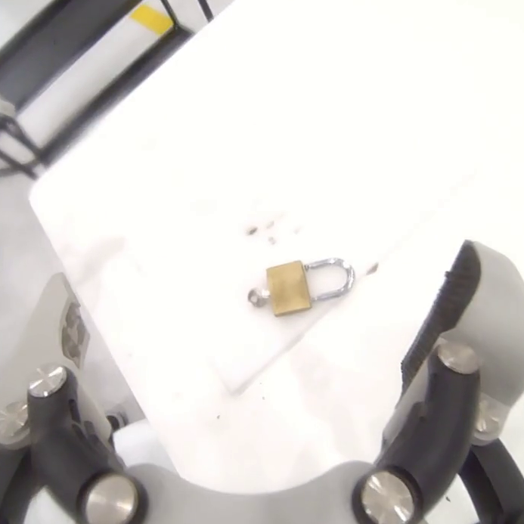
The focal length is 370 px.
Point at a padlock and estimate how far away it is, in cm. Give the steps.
Pixel: (286, 292)
Opposite edges: (248, 298), (353, 272)
Size in the image = sqrt((353 - 248)^2 + (298 - 272)^2) = 108 px
True size: about 10.0 cm
Distance = focal length * true size / size in the image = 370 * 10.0 / 108 = 34.3 cm
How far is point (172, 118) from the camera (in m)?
0.465
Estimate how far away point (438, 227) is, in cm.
31.2
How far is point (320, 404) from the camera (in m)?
0.292
